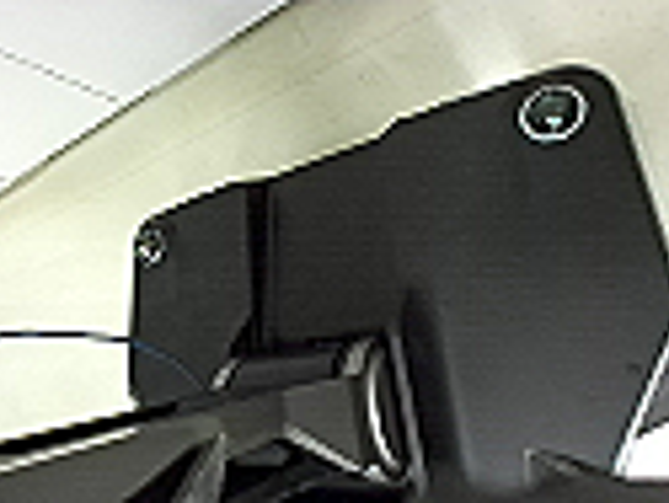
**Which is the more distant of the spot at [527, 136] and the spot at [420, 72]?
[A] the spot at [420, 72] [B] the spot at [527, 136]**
A

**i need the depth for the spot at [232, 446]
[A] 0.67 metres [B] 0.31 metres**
B

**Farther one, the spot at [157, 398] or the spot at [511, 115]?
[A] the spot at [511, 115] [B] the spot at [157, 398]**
B

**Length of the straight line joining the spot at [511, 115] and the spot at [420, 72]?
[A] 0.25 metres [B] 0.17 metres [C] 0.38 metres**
C

